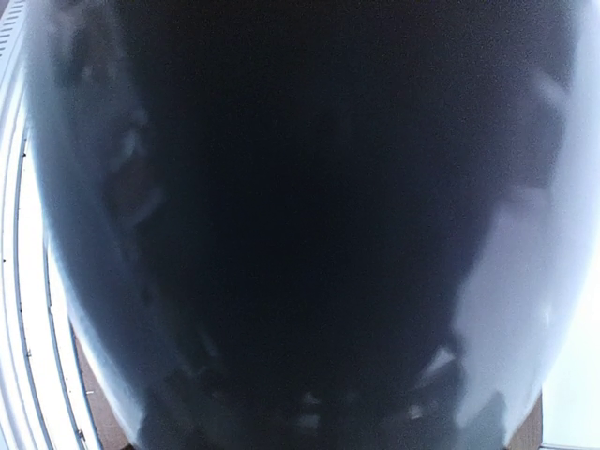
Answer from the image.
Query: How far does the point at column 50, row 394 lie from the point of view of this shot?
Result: Close to 17.1 centimetres.
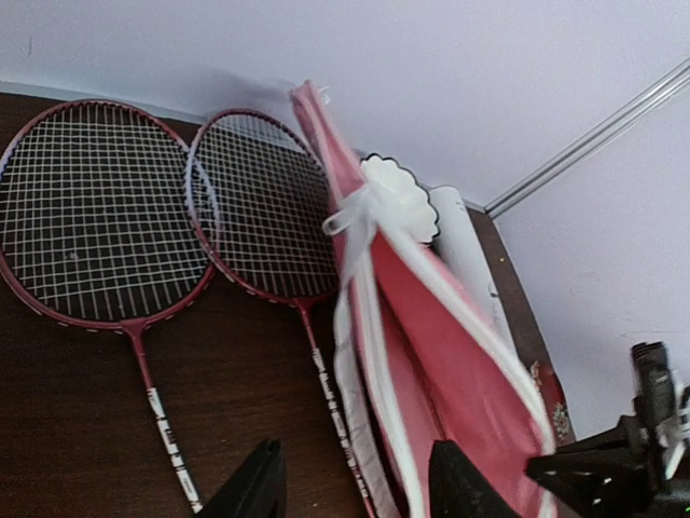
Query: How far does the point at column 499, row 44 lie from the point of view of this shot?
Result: Close to 38.9 centimetres.
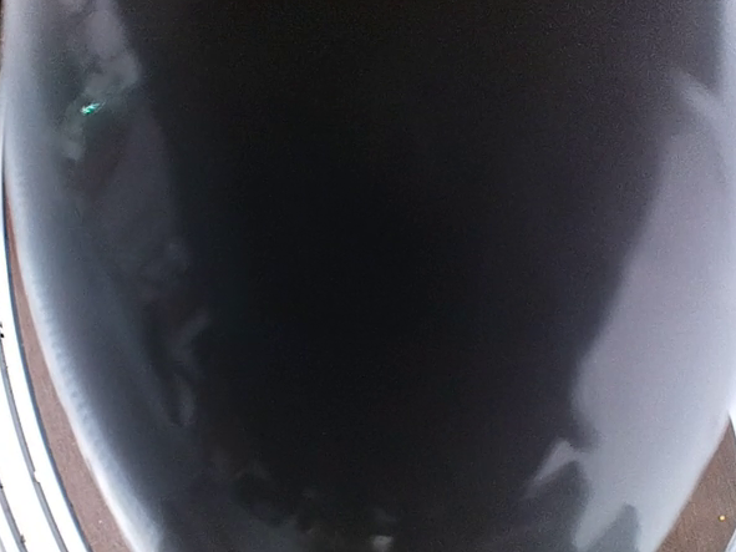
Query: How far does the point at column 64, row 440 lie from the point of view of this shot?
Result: Close to 20.2 centimetres.
